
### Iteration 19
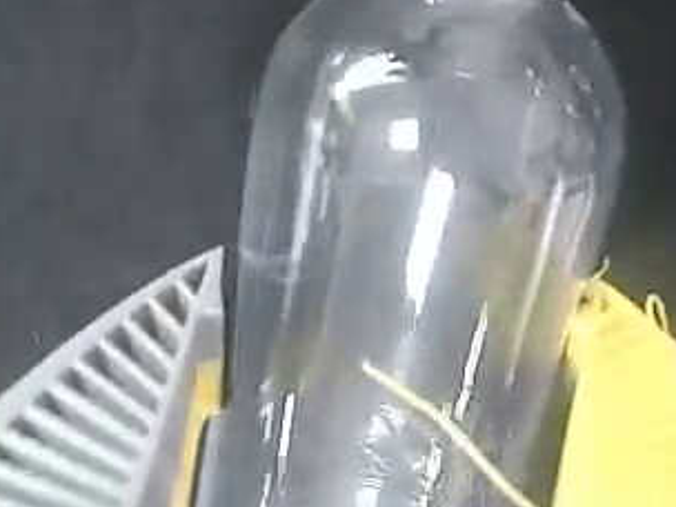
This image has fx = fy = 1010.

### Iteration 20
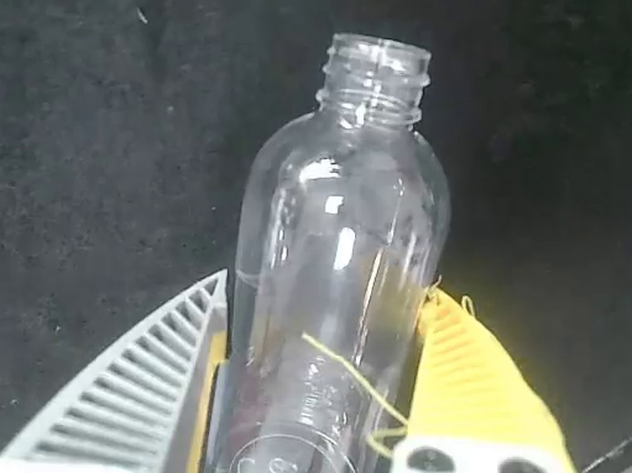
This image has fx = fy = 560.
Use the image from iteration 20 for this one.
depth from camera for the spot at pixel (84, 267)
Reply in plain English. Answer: 5.7 inches from the camera.
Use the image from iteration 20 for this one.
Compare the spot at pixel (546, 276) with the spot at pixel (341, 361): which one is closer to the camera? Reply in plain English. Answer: It's the spot at pixel (341, 361).
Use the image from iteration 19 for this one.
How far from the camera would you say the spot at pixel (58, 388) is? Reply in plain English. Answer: 4.1 inches from the camera.
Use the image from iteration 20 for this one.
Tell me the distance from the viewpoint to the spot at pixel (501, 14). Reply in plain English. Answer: Roughly 4.7 inches from the viewpoint.
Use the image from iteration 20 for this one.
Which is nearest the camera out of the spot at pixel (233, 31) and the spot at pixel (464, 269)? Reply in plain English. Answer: The spot at pixel (233, 31), by the look of it.
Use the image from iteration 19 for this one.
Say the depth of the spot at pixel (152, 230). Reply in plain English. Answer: The depth is 5.9 inches.
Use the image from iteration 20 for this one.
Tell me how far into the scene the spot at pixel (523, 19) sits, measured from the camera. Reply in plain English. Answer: Depth: 4.7 inches.
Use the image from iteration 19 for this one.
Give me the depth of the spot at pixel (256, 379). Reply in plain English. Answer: I'd estimate 4.6 inches.
